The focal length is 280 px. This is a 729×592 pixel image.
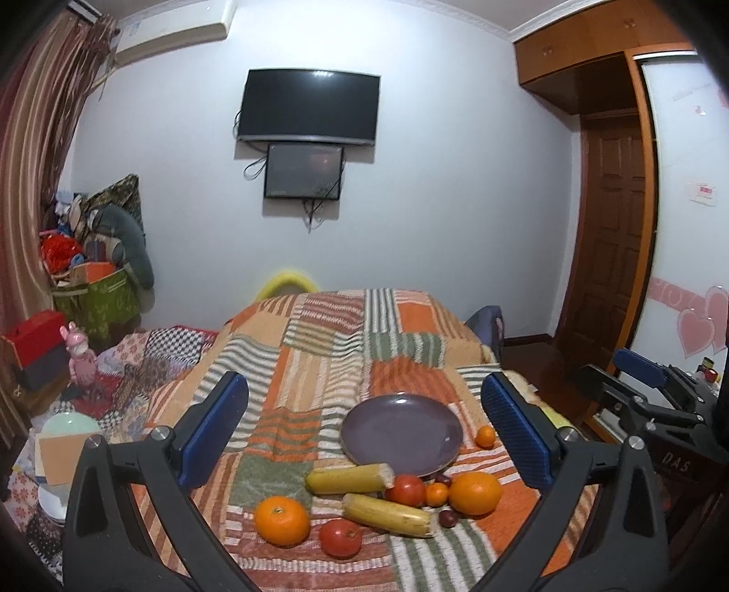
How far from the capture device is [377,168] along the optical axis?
1.439 meters

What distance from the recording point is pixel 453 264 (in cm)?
170.6

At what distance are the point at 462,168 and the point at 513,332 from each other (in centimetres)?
132.1

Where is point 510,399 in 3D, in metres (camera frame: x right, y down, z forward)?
(0.055, 0.040, 0.091)

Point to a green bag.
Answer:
[95, 299]

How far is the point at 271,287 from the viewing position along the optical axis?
4.864 feet

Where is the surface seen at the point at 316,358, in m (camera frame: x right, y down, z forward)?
(-0.114, 0.148, 0.629)

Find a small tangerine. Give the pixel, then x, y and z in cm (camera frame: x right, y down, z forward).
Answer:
(436, 494), at (8.9, 25.1, 27.6)

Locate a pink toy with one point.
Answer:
(82,354)

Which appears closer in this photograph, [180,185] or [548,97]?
[180,185]

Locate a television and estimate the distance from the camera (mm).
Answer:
[310, 106], 1195 mm

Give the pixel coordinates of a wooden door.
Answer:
[609,236]

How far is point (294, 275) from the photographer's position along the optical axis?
1.499 m

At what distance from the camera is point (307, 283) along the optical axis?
1528mm

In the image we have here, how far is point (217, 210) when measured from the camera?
1.319 m

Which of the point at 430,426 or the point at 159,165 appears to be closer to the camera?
the point at 430,426

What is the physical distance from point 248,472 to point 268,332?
37.6cm

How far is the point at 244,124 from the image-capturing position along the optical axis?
1.152 meters

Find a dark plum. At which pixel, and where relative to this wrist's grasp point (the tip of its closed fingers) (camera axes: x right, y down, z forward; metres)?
(446,518), offset (0.095, 0.227, 0.109)

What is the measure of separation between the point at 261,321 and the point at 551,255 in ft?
7.099

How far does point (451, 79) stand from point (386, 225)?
1092 mm

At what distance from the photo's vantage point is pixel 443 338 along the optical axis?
72.9 centimetres

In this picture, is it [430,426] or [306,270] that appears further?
[306,270]
